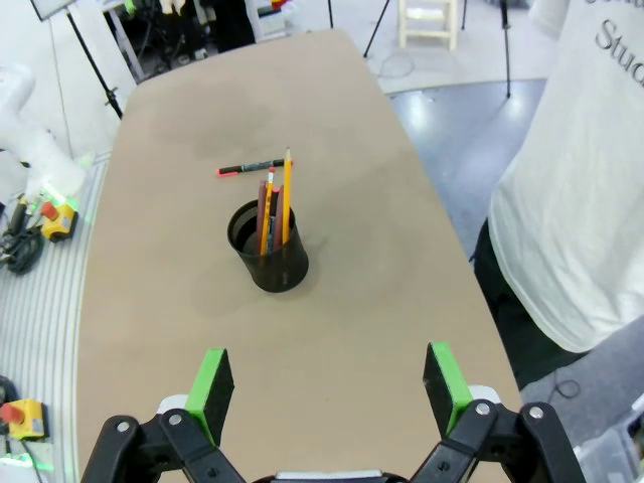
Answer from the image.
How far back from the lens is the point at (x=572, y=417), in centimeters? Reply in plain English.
Along the camera's viewing axis, the point at (x=572, y=417) is 105cm out.

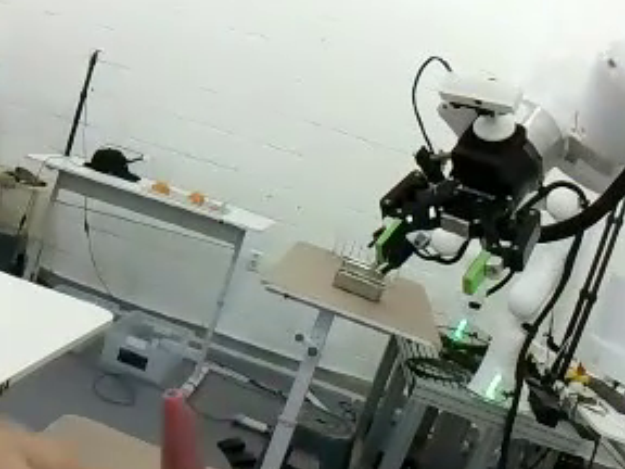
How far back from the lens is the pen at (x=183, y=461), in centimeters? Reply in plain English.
Along the camera's viewing axis, the pen at (x=183, y=461) is 14cm out.

